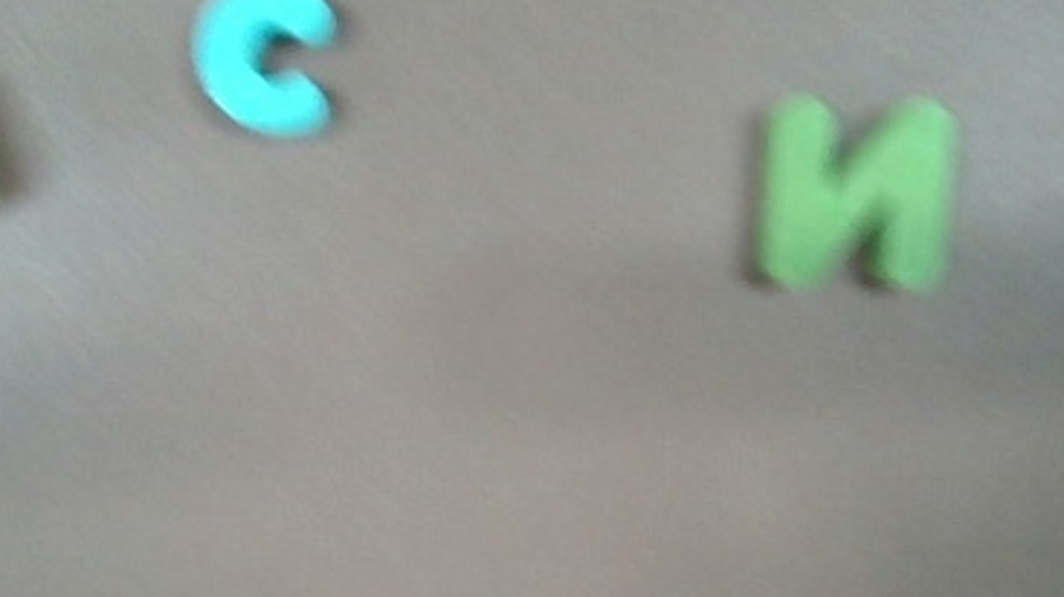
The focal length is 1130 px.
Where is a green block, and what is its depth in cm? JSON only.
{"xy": [882, 201], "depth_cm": 19.3}
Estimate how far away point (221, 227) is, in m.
0.204
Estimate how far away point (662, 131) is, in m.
0.199
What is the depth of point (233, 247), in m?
0.204
